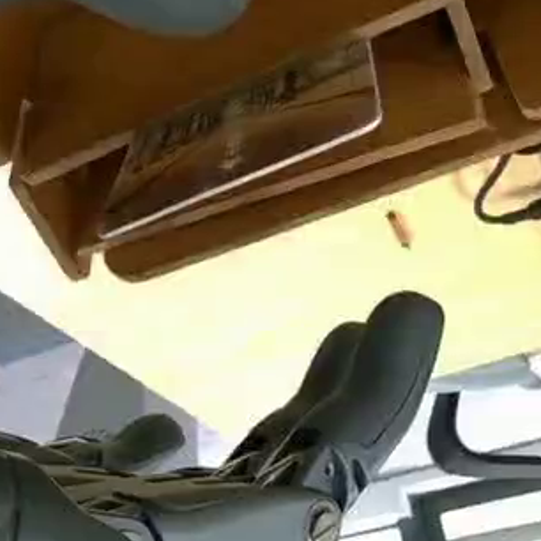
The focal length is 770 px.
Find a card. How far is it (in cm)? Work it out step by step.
Position in the image: (246, 131)
Edges: (106, 197), (376, 75)
Size in the image = √((376 - 106)² + (197 - 75)²) = 296 px
True size ≈ 5.7 cm
Distance from the camera = focal length × true size / size in the image = 770 × 5.7 / 296 = 14.8 cm
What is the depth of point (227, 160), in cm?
14.0
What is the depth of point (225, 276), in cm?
45.5
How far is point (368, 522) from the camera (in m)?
3.65
